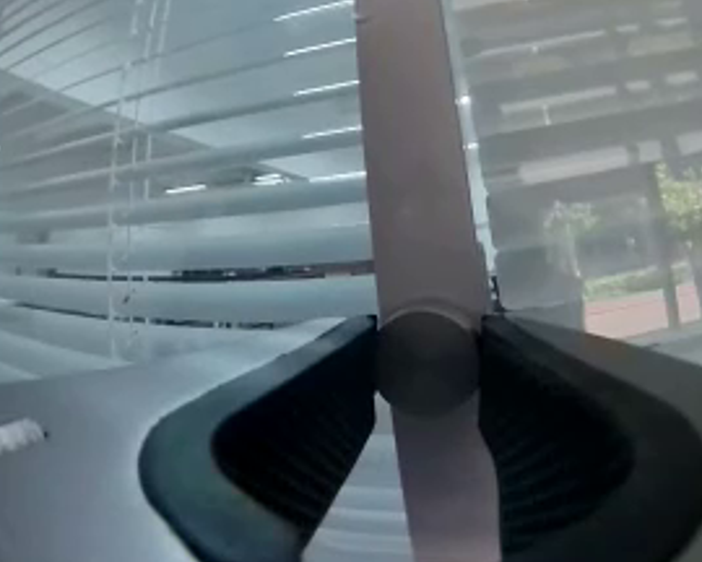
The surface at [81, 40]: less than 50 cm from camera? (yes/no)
yes
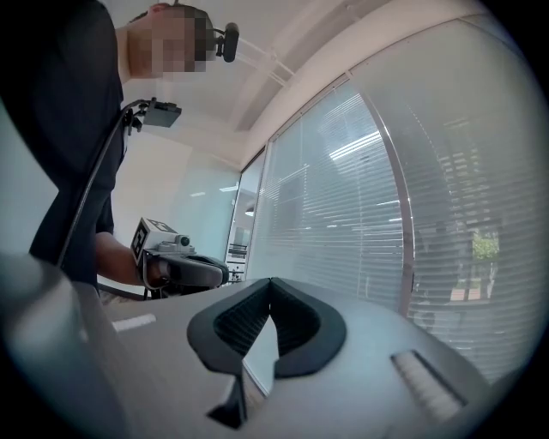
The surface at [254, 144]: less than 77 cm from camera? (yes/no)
no
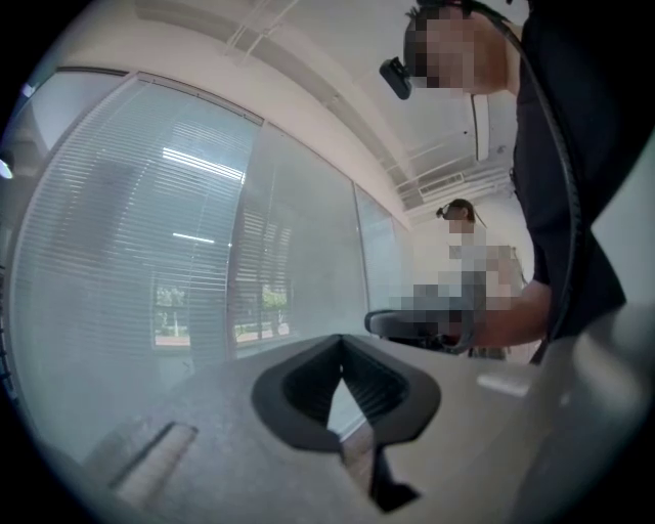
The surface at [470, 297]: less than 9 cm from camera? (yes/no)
no
